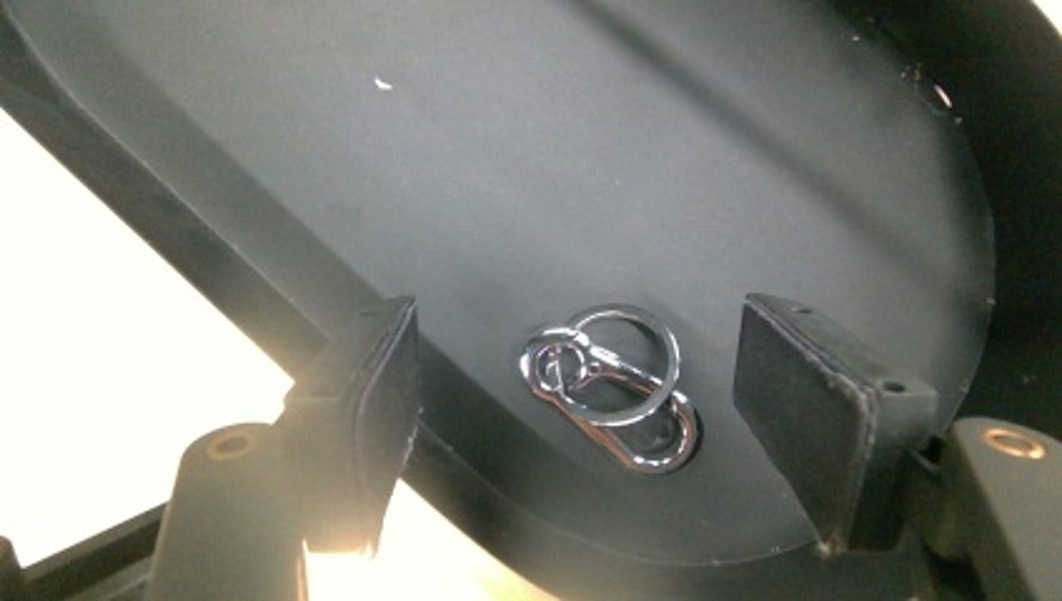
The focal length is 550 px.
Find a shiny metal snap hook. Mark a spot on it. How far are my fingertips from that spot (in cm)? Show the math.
Where the fingertips would meet: at (573, 331), depth ~ 11.2 cm
Shiny metal snap hook: at (554, 376), depth ~ 13.6 cm
Forward = object depth - fingertip depth = 13.6 - 11.2 = 2.4 cm
Right of the fingertips ~ -0.3 cm
Down from the fingertips ~ 1.3 cm
Straight-line distance = sqrt(forward**2 + right**2 + down**2) = sqrt(2.4**2 + (-0.3)**2 + 1.3**2) = 2.7 cm
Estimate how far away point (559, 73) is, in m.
0.137
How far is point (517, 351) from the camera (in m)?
0.137
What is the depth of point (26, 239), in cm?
13.9
